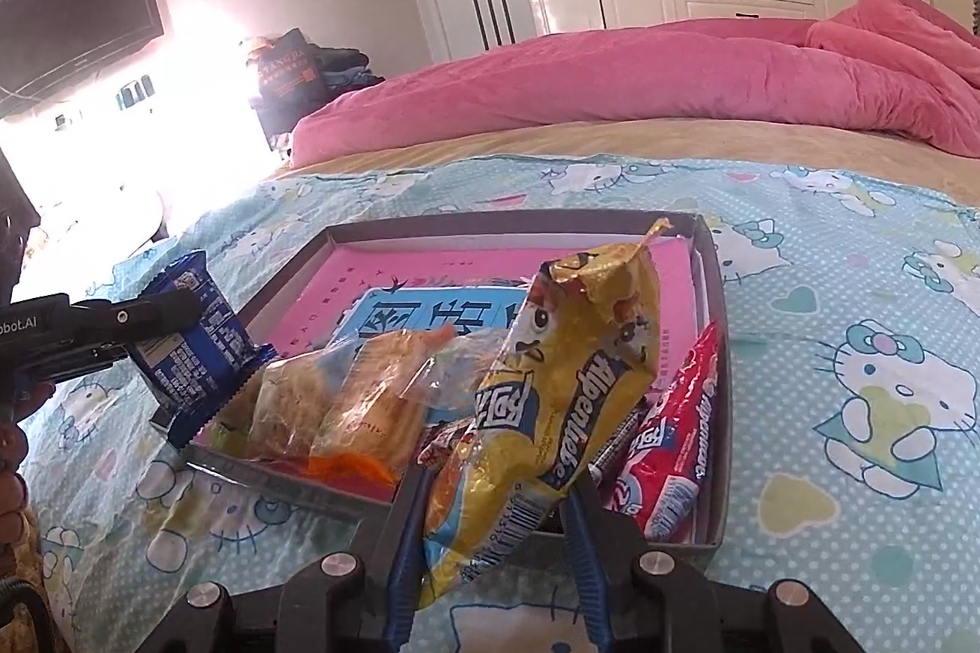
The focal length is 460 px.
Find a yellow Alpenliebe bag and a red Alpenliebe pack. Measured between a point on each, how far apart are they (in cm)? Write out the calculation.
Yellow Alpenliebe bag: pixel (565, 389), depth: about 10.5 cm
Red Alpenliebe pack: pixel (677, 433), depth: about 16.0 cm
Difference across the image: about 5.5 cm
Depth difference = 16.0 - 10.5 = 5.5 cm
Total distance = sqrt(difference across the image^2 + depth difference^2) = sqrt(5.5^2 + 5.5^2) = 7.8 cm
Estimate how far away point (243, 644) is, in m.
0.062
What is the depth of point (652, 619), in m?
0.067
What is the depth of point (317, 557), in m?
0.184
